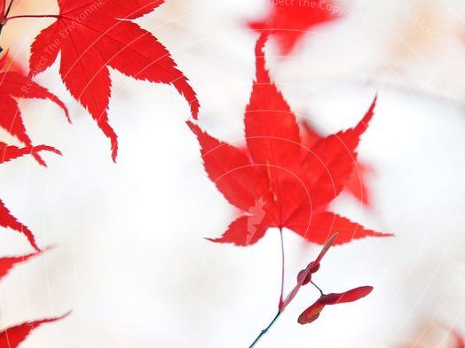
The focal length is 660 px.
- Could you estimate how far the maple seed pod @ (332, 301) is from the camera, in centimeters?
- 18.5 cm
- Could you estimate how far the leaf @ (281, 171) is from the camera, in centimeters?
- 17.7 cm
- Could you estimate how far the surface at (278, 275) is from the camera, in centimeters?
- 18.9 cm
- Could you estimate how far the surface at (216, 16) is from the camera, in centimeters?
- 19.0 cm
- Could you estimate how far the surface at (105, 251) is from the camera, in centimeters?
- 19.1 cm
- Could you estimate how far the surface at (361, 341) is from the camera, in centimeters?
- 19.0 cm
